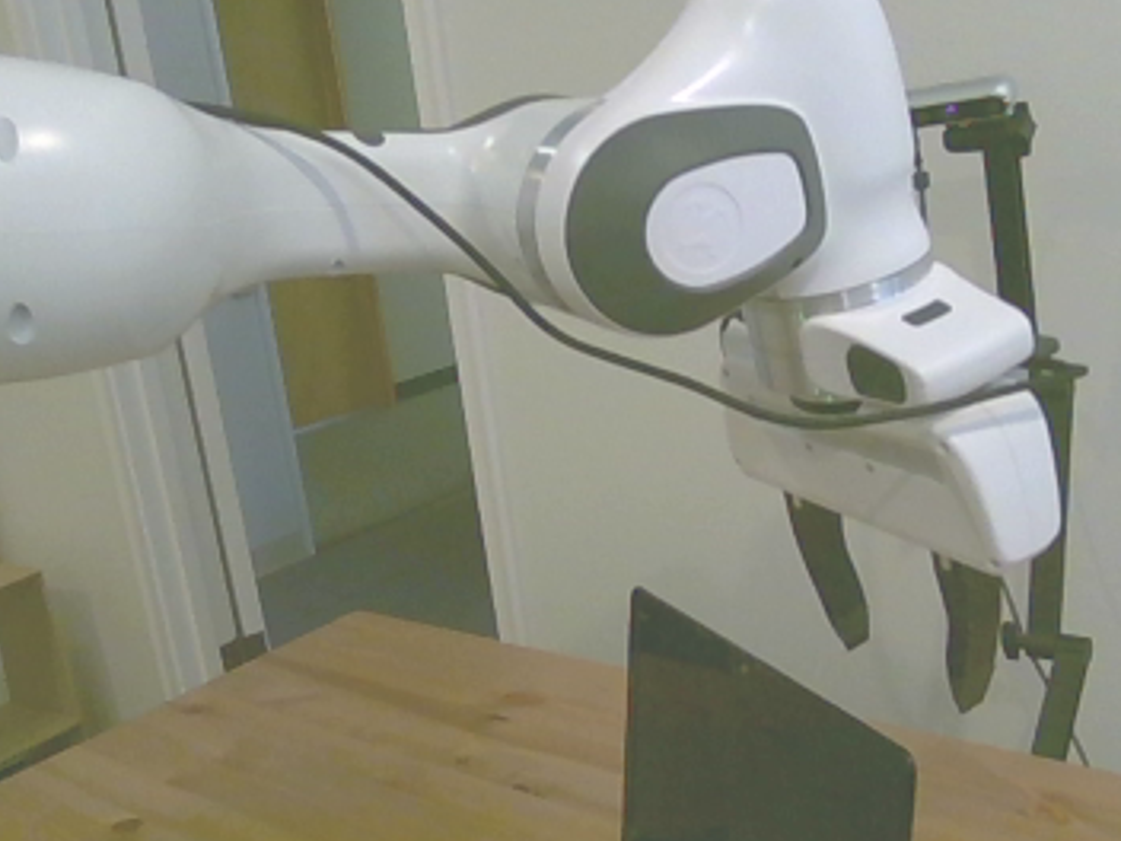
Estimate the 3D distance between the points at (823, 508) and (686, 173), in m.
0.243
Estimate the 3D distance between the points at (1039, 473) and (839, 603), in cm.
17.5
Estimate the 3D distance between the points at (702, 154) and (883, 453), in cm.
17.6
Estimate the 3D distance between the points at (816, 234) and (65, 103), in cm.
27.9
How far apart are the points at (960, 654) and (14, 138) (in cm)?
45.3
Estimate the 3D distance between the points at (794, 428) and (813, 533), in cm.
6.9
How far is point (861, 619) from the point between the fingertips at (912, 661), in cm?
4.1
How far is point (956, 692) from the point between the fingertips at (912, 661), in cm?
4.5
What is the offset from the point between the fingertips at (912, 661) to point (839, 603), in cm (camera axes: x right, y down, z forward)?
-3.3, -2.7, 2.2
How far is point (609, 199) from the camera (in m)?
0.471
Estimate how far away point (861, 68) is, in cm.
50.3
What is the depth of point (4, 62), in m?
0.394
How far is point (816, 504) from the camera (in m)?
0.650
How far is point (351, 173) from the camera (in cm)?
53.8
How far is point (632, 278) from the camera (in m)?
0.480
